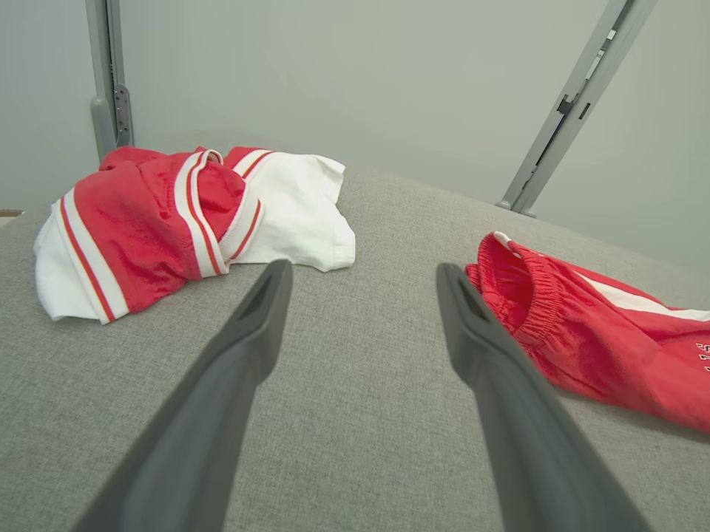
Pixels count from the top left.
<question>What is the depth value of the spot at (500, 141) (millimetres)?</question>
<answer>810 mm, roughly.</answer>
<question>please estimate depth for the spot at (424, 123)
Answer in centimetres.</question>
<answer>About 81 cm.</answer>
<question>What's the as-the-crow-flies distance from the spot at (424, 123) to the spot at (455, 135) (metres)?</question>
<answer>Roughly 0.07 m.</answer>
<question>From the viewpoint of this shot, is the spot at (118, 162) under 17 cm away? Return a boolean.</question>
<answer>false</answer>
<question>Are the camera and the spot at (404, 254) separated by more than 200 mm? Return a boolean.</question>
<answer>true</answer>
